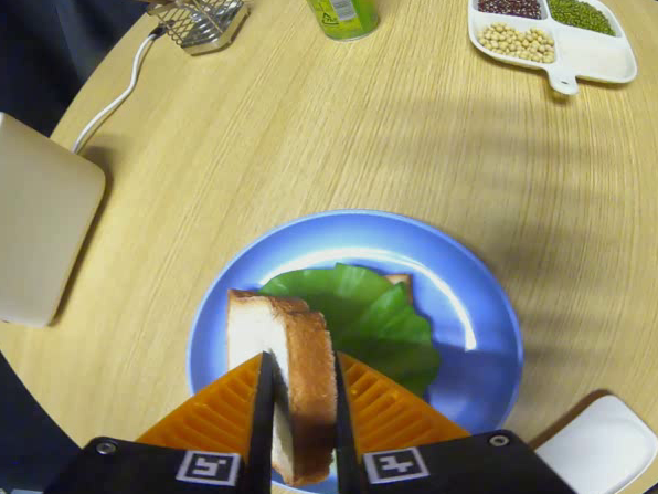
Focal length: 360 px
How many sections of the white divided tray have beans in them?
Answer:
Three sections
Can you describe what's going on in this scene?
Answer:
A gripper with orange fingers is holding a slice of bread over a blue plate that has a green leaf and more bread on it. The plate is on a light wooden table. Around it are a divided tray of beans, a green can, a metal wire item and some pale objects near the edges.
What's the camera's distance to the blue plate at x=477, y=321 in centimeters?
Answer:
18.8
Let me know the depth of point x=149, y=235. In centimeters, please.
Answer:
31.0
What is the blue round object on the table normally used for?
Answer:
It is a plate, normally used for serving or holding food.
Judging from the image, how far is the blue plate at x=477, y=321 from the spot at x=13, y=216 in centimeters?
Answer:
38.4
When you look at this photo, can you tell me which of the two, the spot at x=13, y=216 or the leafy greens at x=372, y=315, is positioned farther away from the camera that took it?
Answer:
spot at x=13, y=216
